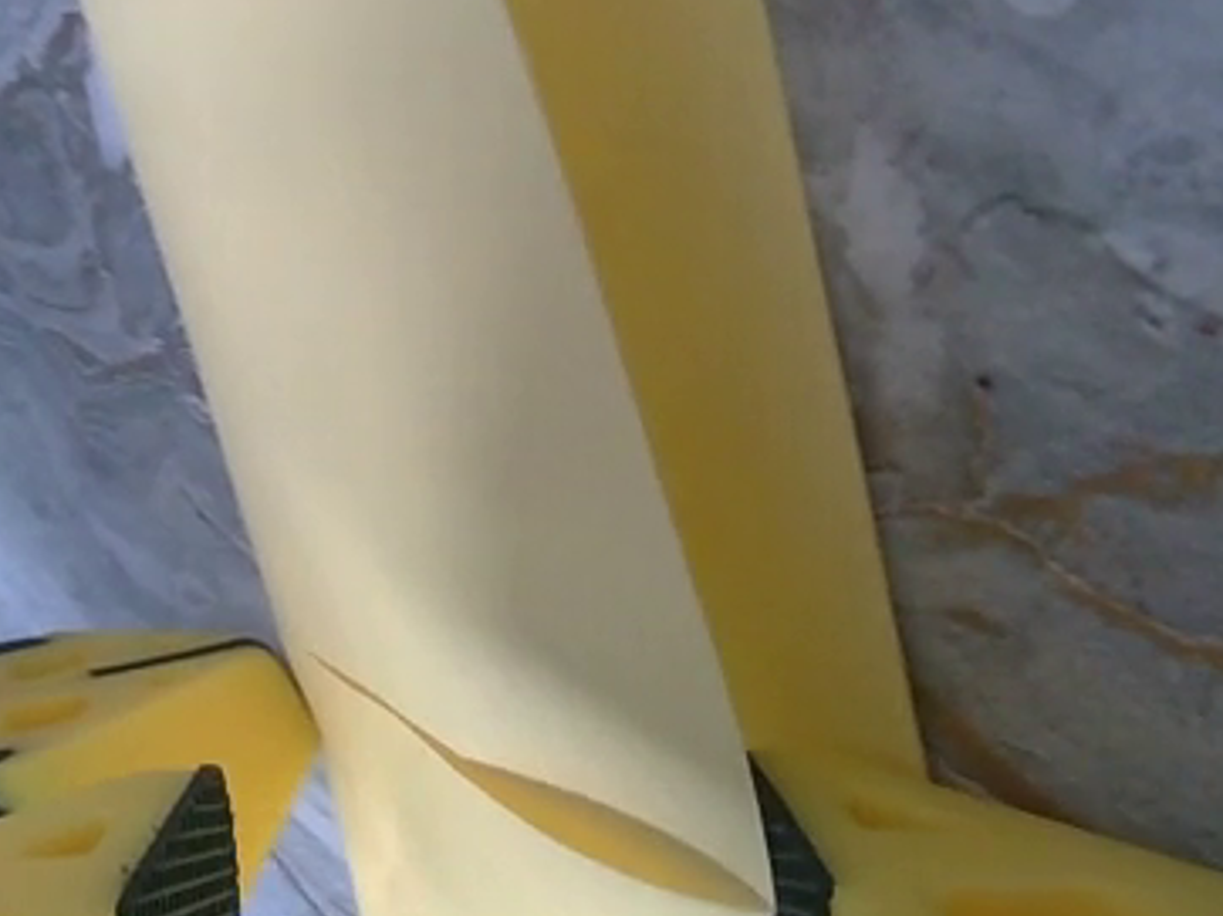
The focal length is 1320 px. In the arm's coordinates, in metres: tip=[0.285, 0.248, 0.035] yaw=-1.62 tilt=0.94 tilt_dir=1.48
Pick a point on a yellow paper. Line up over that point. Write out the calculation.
Yellow paper: at (457, 512)
Where the gripper would land: (609, 740)
Error right in the image: about -0.019 m
Error up in the image: about 0.012 m
Image right, in the arm's axes = (cos(yaw), sin(yaw)) = (cos(-1.62), sin(-1.62)) = (-0.049, -0.999)
Image up, in the arm's axes = (-sin(yaw), cos(yaw)) = (0.999, -0.049)
Move = error right * image right + error up * image up = -0.019 * (-0.049, -0.999) + 0.012 * (0.999, -0.049) = (0.013, 0.018) m
Target = tip + move = (0.285, 0.248) + (0.013, 0.018) = (0.298, 0.266) m
Length of the move = sqrt(0.013^2 + 0.018^2) = 0.022 m
Lined up before moving (within 0.02 m)? 0.022 >= 0.02, so no
